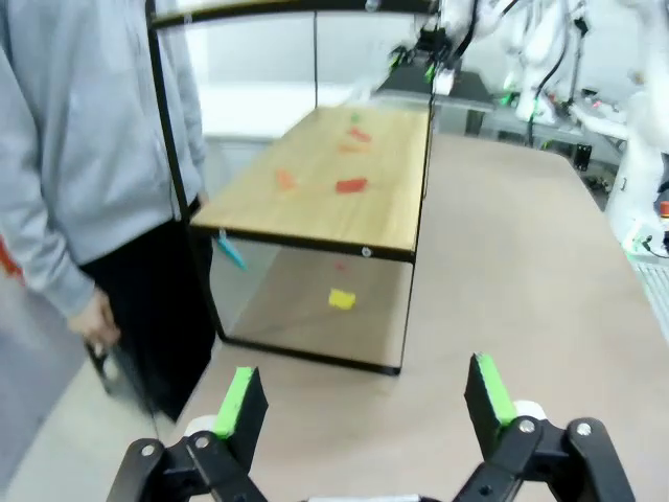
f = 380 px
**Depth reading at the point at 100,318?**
53.3 centimetres

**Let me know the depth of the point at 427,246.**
56.3 centimetres

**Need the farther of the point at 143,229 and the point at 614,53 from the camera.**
the point at 614,53

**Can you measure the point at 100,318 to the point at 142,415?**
83.7 centimetres

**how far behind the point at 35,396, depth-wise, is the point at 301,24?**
106.1 centimetres

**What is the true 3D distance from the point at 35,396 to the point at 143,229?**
139.1 centimetres

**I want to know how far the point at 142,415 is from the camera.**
115.5 centimetres

